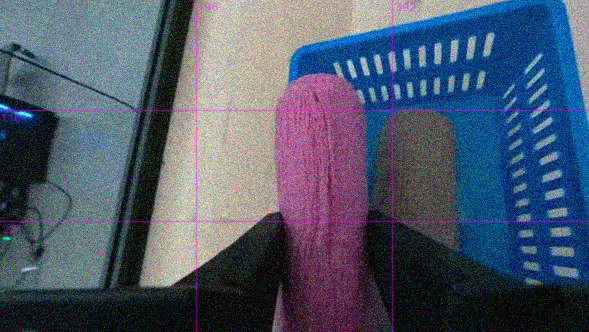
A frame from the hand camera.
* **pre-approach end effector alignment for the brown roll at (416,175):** 4.1cm right, then 0.9cm up
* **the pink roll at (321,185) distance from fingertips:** 2.1cm
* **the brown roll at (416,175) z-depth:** 12.7cm
